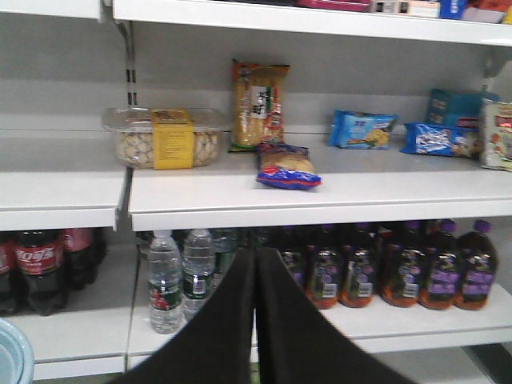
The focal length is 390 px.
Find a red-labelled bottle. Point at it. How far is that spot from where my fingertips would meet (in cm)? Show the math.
Where the fingertips would meet: at (255, 276), depth ≈ 12.0 cm
Red-labelled bottle: at (478, 254), depth ≈ 84.9 cm
Forward = object depth − fingertip depth = 84.9 − 12.0 = 72.9 cm
Right of the fingertips ≈ 47.6 cm
Down from the fingertips ≈ 13.2 cm
Total distance = √(forward² + right² + down²) = √(72.9² + 47.6² + 13.2²) = 88.1 cm
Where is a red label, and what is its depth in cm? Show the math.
Location: (77, 239)
Edges: (62, 240), (92, 240)
Span in pixels = 92 − 62 = 30 px
Real span ≈ 6.2 cm
Depth = focal length × real span ÷ span in pixels = 390 × 6.2 ÷ 30 = 80.6 cm
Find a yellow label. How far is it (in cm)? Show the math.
Location: (173, 127)
Edges: (153, 139), (193, 137)
Span in pixels = √((193 − 153)² + (139 − 137)²) = 40 px
Real span ≈ 7.0 cm
Depth = focal length × real span ÷ span in pixels = 390 × 7.0 ÷ 40 = 68.2 cm
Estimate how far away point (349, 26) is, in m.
0.561
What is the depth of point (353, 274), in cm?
83.7
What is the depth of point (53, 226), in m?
0.585
